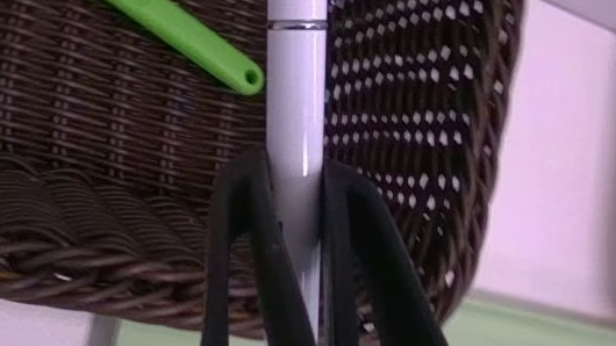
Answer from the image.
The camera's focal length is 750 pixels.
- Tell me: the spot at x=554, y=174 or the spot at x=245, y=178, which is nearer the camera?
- the spot at x=245, y=178
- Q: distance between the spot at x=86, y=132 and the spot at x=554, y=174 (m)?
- approx. 0.256 m
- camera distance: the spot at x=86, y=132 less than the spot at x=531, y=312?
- yep
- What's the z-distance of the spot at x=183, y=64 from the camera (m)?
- approx. 0.305 m
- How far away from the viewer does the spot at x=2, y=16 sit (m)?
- approx. 0.271 m
